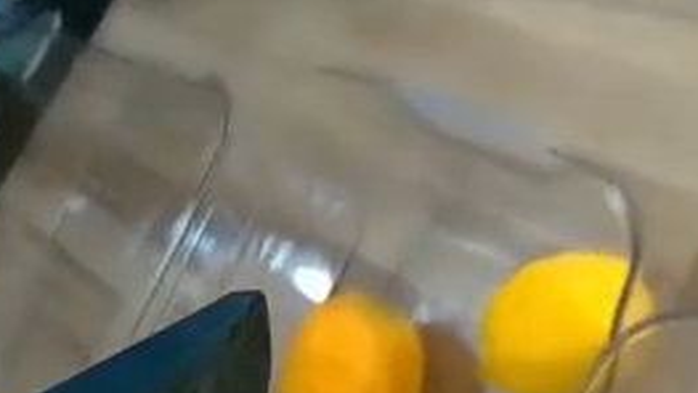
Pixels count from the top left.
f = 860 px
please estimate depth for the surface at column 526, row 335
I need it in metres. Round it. Around 0.31 metres.
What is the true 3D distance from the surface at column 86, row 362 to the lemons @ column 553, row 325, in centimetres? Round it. Around 32 centimetres.
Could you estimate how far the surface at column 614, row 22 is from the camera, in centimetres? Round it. Around 38 centimetres.
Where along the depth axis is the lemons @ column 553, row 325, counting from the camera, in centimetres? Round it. Around 30 centimetres.
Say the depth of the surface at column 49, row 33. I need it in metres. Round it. Around 0.65 metres.
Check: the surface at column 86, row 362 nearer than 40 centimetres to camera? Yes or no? No.
